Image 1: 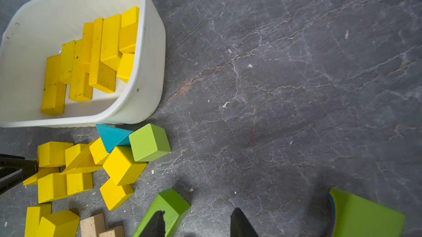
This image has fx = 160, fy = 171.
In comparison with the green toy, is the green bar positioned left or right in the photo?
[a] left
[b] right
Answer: [a]
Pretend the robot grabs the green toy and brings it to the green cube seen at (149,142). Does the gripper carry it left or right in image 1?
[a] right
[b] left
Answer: [b]
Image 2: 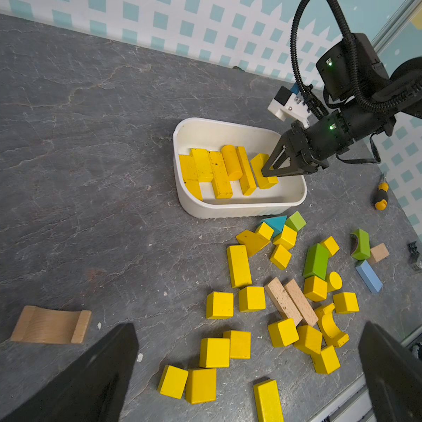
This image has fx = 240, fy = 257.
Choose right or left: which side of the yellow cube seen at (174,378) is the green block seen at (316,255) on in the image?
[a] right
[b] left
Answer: [a]
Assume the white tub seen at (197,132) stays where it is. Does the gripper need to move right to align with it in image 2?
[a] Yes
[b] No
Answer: [b]
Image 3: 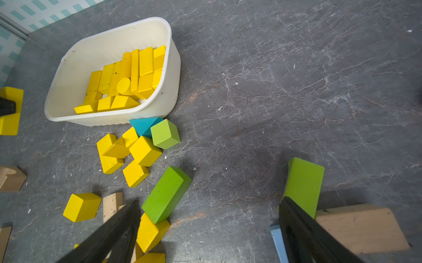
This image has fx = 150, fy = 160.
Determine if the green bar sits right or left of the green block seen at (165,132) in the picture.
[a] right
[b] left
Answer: [a]
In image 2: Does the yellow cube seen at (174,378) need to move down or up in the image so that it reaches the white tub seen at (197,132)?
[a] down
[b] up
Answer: [b]
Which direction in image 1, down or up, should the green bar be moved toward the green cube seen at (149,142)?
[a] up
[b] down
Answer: [a]
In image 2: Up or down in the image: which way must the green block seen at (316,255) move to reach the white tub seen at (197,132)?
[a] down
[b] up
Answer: [b]
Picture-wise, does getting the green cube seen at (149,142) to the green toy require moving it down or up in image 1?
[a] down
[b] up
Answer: [a]
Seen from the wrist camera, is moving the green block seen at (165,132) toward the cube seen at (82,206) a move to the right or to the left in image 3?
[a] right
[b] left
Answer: [b]
